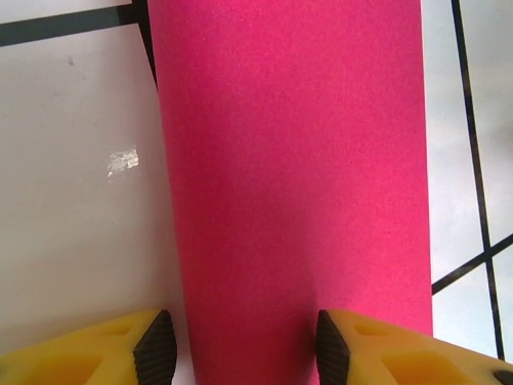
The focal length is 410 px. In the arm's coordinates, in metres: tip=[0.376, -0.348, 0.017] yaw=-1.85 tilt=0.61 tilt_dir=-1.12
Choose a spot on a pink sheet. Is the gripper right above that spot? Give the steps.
Pink sheet: pixel (287, 33)
Where the gripper would land: (242, 327)
Offset right in the image ≈ 0.008 m
Offset up in the image ≈ 0.067 m
Image right, in the arm's axes = (cos(yaw), sin(yaw)) = (cos(-1.85), sin(-1.85)) = (-0.276, -0.961)
Image up, in the arm's axes = (-sin(yaw), cos(yaw)) = (0.961, -0.276)
Move = offset right · image right + offset up · image up = 0.008 · (-0.276, -0.961) + 0.067 · (0.961, -0.276) = (0.062, -0.026) m
New position = tip + move = (0.376, -0.348) + (0.062, -0.026) = (0.438, -0.374) m
Length of the move = √(0.062² + (-0.026)²) = 0.067 m
Lined up (within 0.02 m)? 0.067 ≥ 0.02, so no
